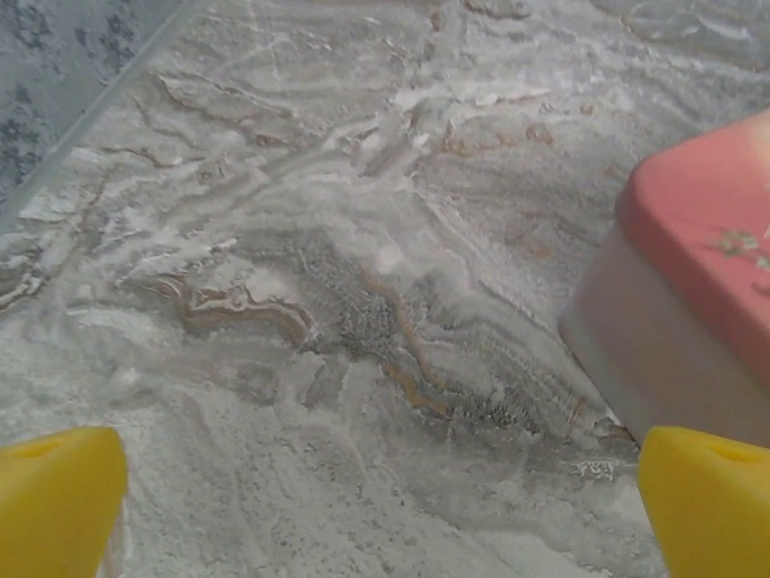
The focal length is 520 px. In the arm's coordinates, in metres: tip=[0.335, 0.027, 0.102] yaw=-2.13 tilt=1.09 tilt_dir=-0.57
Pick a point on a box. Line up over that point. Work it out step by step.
Box: pixel (722, 250)
Spot straight below the gripper: (369, 534)
Offset right in the image: about 0.083 m
Offset up in the image: about 0.048 m
Image right, in the arm's axes = (cos(yaw), sin(yaw)) = (cos(-2.13), sin(-2.13)) = (-0.531, -0.848)
Image up, in the arm's axes = (-sin(yaw), cos(yaw)) = (0.848, -0.531)
Move = offset right * image right + offset up * image up = 0.083 * (-0.531, -0.848) + 0.048 * (0.848, -0.531) = (-0.003, -0.096) m
New position = tip + move = (0.335, 0.027) + (-0.003, -0.096) = (0.332, -0.069) m
Length of the move = sqrt((-0.003)^2 + (-0.096)^2) = 0.096 m
Lined up to begin with (within 0.02 m)? 0.096 >= 0.02, so no
